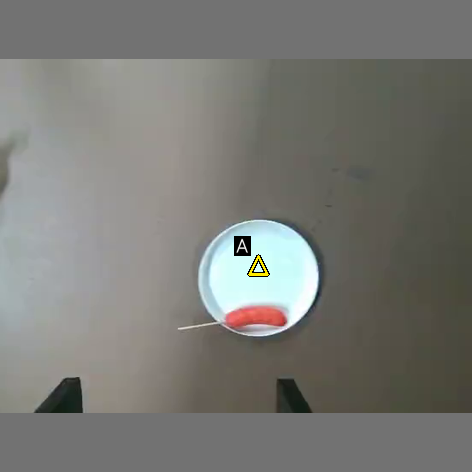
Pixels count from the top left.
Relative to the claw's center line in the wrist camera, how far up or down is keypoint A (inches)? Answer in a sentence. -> To line the gripper up with keypoint A in its own frame, it must move 0.5 in up.
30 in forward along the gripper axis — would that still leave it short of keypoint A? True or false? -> false
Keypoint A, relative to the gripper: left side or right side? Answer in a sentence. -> Relative to the end effector, keypoint A falls on the right.
